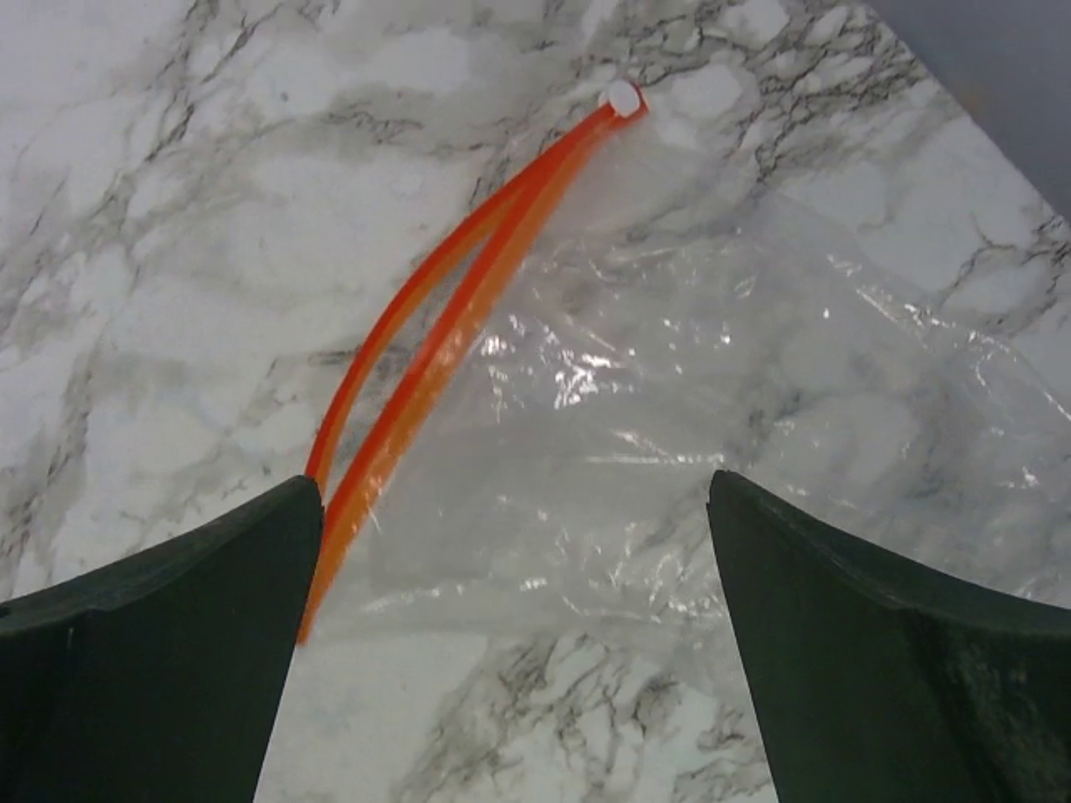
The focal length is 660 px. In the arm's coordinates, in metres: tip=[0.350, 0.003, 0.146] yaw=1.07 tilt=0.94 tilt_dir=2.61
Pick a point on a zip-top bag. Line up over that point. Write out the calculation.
Zip-top bag: at (720, 402)
Where the gripper would land: (512, 471)
Offset right in the picture ≈ 0.091 m
Offset up in the picture ≈ 0.029 m
Picture right, in the arm's axes = (cos(yaw), sin(yaw)) = (cos(1.07), sin(1.07)) = (0.480, 0.877)
Picture up, in the arm's axes = (-sin(yaw), cos(yaw)) = (-0.877, 0.480)
Move = offset right × picture right + offset up × picture up = 0.091 × (0.480, 0.877) + 0.029 × (-0.877, 0.480) = (0.018, 0.094) m
Target = tip + move = (0.350, 0.003) + (0.018, 0.094) = (0.368, 0.097) m
Distance to move = √(0.018² + 0.094²) = 0.096 m
Lined up before the move (within 0.02 m)? 0.096 ≥ 0.02, so no
